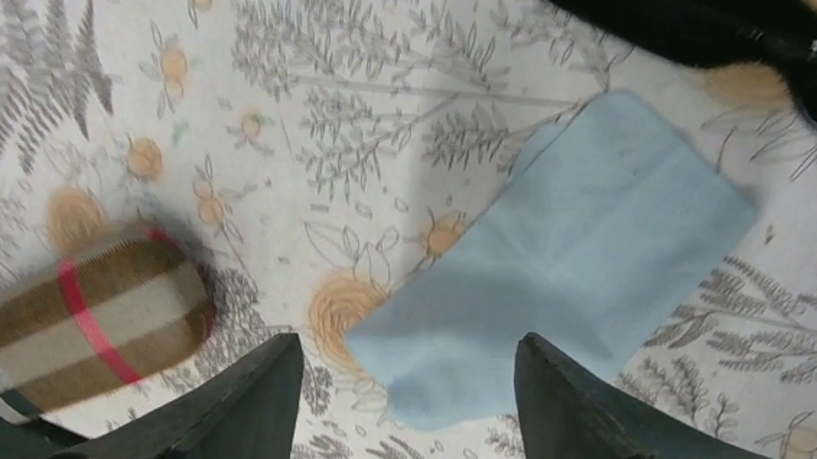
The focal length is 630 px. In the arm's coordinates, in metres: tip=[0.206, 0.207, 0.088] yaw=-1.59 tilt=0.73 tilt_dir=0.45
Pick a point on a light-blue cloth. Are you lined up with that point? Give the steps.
Light-blue cloth: pixel (612, 223)
Spot straight below the gripper: (493, 270)
Gap right in the picture ~ 0.040 m
Gap up in the picture ~ 0.019 m
Picture right, in the arm's axes = (cos(yaw), sin(yaw)) = (cos(-1.59), sin(-1.59)) = (-0.019, -1.000)
Picture up, in the arm's axes = (-sin(yaw), cos(yaw)) = (1.000, -0.019)
Move = gap right * picture right + gap up * picture up = 0.040 * (-0.019, -1.000) + 0.019 * (1.000, -0.019) = (0.018, -0.040) m
New position = tip + move = (0.206, 0.207) + (0.018, -0.040) = (0.224, 0.167) m
Distance to move = sqrt(0.018**2 + (-0.040)**2) = 0.044 m
Lined up (within 0.02 m)? 0.044 >= 0.02, so no
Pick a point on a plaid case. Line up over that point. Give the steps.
Plaid case: pixel (107, 319)
Spot straight below the gripper: (493, 270)
Gap right in the picture ~ -0.147 m
Gap up in the picture ~ -0.025 m
Picture right, in the arm's axes = (cos(yaw), sin(yaw)) = (cos(-1.59), sin(-1.59)) = (-0.019, -1.000)
Picture up, in the arm's axes = (-sin(yaw), cos(yaw)) = (1.000, -0.019)
Move = gap right * picture right + gap up * picture up = -0.147 * (-0.019, -1.000) + (-0.025) * (1.000, -0.019) = (-0.022, 0.147) m
New position = tip + move = (0.206, 0.207) + (-0.022, 0.147) = (0.184, 0.354) m
Distance to move = sqrt((-0.022)**2 + 0.147**2) = 0.149 m
Lined up already (within 0.02 m)? 0.149 >= 0.02, so no
